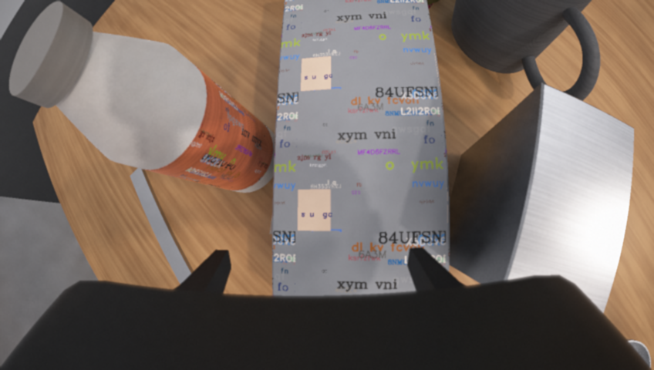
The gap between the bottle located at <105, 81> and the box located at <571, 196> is 11.4 cm.
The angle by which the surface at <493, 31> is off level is 87°.
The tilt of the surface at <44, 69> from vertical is 0°.
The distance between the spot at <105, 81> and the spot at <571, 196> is 14.3 cm.
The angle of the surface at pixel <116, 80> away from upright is 21°.
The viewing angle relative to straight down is 12°.
